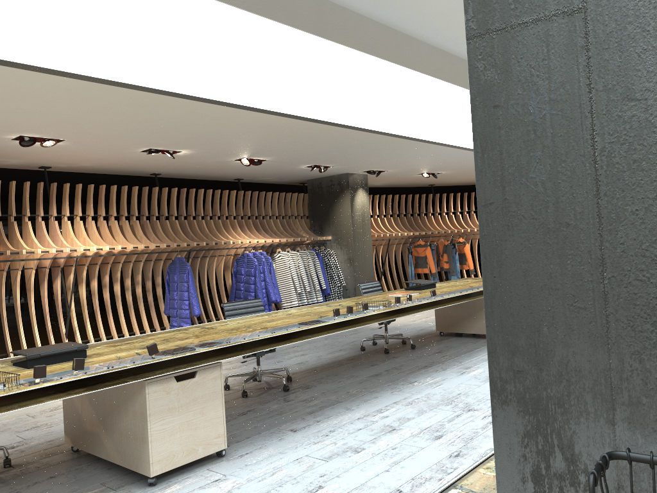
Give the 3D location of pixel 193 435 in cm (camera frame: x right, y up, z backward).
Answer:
(-85, -125, -358)

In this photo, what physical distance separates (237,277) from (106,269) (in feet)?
7.39

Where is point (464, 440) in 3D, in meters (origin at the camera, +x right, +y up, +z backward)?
(0.91, -1.36, -3.81)

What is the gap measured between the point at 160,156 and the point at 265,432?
5026 millimetres

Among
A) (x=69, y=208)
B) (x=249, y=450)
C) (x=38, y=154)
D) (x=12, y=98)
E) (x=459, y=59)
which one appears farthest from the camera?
(x=69, y=208)

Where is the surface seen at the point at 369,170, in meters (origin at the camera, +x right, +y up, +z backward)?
(0.80, 1.28, -11.02)

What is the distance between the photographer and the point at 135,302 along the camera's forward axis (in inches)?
647

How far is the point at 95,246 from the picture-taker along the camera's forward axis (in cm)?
778

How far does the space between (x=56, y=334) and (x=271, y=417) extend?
8.13 m

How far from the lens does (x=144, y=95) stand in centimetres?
501

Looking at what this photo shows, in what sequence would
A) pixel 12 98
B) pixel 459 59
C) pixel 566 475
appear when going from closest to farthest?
pixel 566 475 → pixel 459 59 → pixel 12 98

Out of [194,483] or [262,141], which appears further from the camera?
[262,141]

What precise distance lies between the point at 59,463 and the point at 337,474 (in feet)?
6.34

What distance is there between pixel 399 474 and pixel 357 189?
840 cm

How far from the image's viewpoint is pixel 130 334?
10.3m

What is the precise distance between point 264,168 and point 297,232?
2.08 metres

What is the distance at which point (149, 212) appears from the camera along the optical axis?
54.2ft

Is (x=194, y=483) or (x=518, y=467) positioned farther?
(x=194, y=483)

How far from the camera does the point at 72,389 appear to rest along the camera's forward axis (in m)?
3.09

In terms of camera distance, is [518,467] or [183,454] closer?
[518,467]

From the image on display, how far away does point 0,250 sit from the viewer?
7091mm

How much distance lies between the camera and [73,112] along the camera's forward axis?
17.8 feet

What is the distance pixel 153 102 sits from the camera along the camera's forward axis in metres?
5.23
